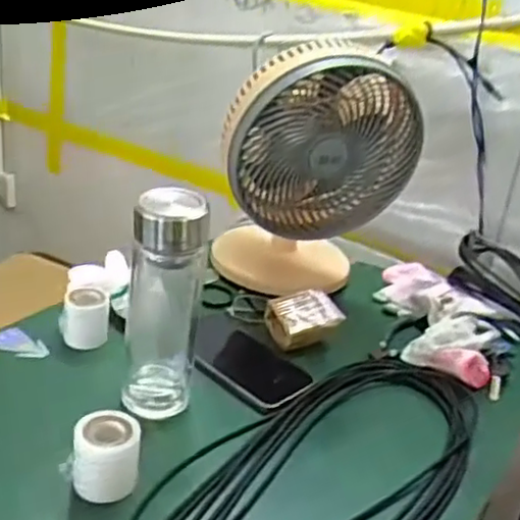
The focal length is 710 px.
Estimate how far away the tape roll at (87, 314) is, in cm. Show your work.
Edges: (84, 286), (84, 350)
Real size ≈ 6.9 cm
Size in the image = 350 − 286 = 64 px
Distance from the camera = focal length × real size / size in the image = 710 × 6.9 / 64 = 76.5 cm
